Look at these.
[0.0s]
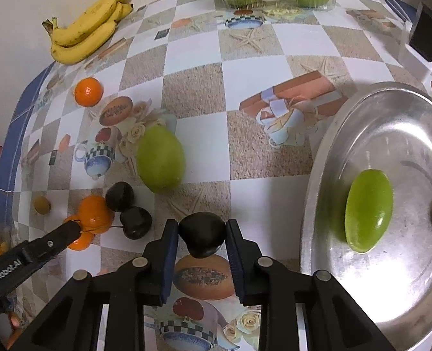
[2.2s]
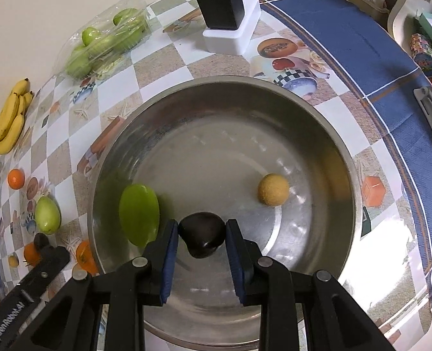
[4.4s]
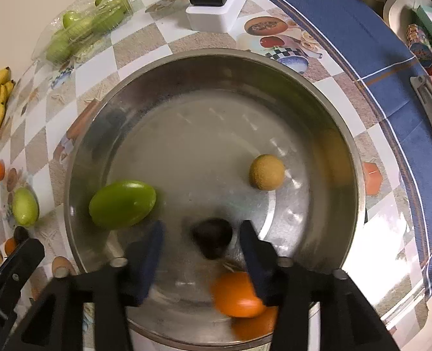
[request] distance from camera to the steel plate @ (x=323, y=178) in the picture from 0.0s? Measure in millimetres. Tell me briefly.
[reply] Estimated at 108 mm.
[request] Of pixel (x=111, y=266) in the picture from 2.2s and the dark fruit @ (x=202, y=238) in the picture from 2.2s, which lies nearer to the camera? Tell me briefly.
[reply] The dark fruit @ (x=202, y=238) in the picture from 2.2s.
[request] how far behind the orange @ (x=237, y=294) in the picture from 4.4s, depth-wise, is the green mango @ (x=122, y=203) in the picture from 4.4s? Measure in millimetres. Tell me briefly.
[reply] Looks like 24 mm.
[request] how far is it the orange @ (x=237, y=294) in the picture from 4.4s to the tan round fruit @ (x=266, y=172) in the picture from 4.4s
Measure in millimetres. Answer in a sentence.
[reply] It comes to 81 mm.
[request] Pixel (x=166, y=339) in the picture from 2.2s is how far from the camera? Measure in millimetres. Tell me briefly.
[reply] Around 118 mm.
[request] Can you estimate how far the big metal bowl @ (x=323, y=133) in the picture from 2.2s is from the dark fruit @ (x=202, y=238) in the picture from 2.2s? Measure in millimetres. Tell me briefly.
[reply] Just about 119 mm.
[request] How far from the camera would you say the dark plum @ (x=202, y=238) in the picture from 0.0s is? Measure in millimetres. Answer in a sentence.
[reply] I'd say 115 mm.
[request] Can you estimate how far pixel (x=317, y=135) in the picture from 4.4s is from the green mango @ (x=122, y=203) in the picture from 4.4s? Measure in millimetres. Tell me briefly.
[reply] approx 152 mm
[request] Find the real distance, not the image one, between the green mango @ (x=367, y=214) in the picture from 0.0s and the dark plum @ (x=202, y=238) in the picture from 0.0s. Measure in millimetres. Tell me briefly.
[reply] Around 106 mm.
